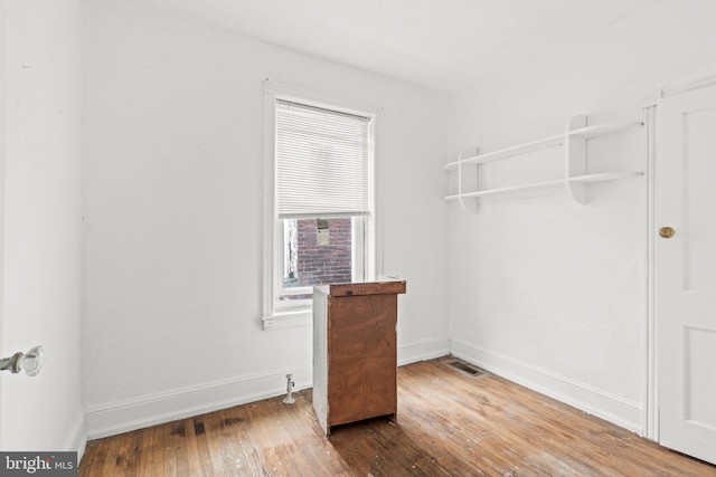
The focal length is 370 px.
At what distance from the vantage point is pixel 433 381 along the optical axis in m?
2.99

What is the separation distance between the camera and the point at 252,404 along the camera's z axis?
2.59 meters

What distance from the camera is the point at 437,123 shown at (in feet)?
11.8

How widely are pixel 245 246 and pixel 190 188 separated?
0.53 metres

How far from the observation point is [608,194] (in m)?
2.41

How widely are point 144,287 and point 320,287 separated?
109 centimetres

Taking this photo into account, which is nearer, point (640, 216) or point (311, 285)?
point (640, 216)

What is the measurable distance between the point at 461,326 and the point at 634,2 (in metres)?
2.69

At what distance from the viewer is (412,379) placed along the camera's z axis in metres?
3.04

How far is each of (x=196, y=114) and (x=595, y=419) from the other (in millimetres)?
3289

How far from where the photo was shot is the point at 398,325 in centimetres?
334

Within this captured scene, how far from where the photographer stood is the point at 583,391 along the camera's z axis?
2.53 m

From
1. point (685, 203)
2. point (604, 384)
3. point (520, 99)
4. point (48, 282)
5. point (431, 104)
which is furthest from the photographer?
point (431, 104)

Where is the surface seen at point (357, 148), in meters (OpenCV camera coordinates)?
(0.00, -0.78, 3.18)

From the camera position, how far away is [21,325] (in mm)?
1290

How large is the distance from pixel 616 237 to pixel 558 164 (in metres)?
0.66

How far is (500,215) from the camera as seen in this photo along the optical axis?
3.16 meters

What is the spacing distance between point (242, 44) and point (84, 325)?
2081 mm

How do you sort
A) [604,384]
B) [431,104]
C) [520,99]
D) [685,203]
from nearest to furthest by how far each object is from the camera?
1. [685,203]
2. [604,384]
3. [520,99]
4. [431,104]

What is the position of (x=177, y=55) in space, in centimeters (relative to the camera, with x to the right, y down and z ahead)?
(-117, -119, 239)

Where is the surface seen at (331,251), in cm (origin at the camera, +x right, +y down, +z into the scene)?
(-22, 11, 312)

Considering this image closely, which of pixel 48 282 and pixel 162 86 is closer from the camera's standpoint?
pixel 48 282
